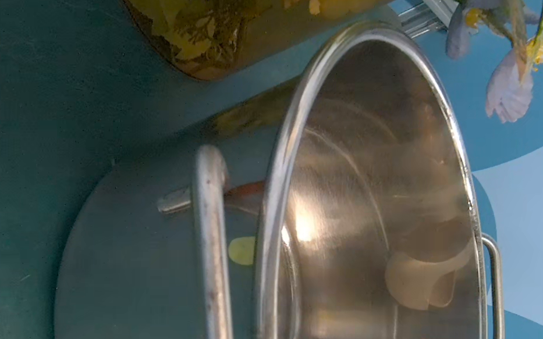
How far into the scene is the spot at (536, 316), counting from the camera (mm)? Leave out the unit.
647
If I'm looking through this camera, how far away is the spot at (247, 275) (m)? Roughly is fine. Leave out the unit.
0.11
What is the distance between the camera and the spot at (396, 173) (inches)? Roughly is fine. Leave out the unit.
12
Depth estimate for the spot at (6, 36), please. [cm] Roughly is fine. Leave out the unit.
22
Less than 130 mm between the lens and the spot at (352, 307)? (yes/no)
no
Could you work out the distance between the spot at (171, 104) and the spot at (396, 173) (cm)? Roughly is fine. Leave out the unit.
17
